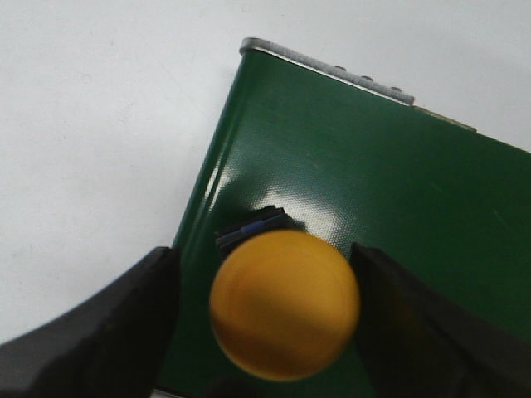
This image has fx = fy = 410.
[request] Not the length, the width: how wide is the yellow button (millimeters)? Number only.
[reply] 39
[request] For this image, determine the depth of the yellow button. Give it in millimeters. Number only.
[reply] 106
